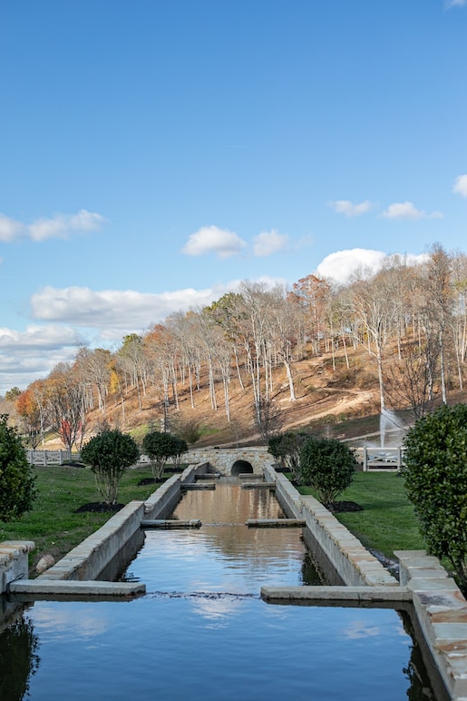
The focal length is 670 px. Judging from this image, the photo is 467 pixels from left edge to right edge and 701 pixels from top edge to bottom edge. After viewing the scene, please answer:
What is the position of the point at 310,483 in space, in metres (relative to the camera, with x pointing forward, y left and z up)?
(15.49, -1.78, -3.07)

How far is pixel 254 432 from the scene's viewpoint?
54418 mm

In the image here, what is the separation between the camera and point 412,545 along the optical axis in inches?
390

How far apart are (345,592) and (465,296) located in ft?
214

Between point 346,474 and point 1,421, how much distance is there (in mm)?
8377

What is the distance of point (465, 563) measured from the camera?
23.8 ft

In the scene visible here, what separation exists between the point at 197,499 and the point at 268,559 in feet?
35.3

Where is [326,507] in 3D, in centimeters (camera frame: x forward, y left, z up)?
(1472, -205, -344)

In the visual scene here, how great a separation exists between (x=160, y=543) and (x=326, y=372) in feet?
189

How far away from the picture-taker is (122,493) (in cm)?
1918

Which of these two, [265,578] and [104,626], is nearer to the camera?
[104,626]

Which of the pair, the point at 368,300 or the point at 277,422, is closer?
the point at 277,422

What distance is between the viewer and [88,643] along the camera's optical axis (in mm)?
5567

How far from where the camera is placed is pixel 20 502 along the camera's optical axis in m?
8.06

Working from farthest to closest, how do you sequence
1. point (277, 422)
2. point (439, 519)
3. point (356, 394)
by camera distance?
point (356, 394)
point (277, 422)
point (439, 519)

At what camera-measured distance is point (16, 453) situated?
8097 millimetres

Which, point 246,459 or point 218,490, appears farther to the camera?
point 246,459

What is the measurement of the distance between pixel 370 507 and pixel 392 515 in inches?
60.3

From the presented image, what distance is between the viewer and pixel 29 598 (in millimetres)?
7017

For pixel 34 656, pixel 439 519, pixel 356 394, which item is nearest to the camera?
pixel 34 656

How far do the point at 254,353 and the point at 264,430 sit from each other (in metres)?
39.1

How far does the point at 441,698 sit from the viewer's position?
4414 mm

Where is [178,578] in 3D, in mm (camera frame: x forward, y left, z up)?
(8729, 727, -3003)
